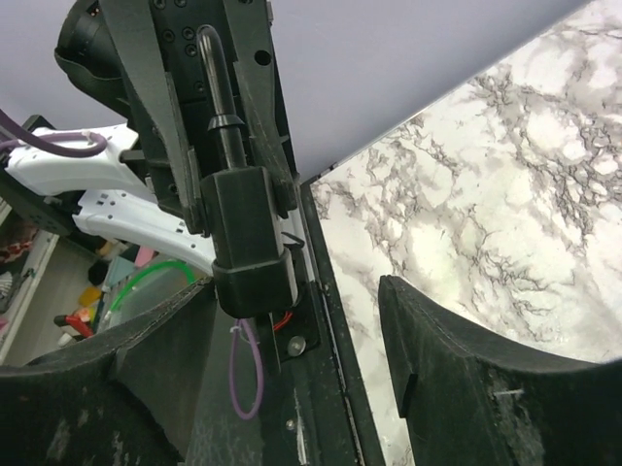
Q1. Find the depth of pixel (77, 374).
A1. It's 2.4 in away.

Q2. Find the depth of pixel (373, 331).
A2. It's 19.1 in away.

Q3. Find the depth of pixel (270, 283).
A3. It's 4.7 in away.

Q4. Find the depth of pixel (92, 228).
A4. It's 18.9 in away.

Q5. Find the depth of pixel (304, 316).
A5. It's 21.8 in away.

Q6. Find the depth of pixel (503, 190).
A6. It's 19.3 in away.

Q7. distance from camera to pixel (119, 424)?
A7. About 2.9 in.

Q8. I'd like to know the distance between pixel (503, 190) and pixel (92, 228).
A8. roughly 20.8 in

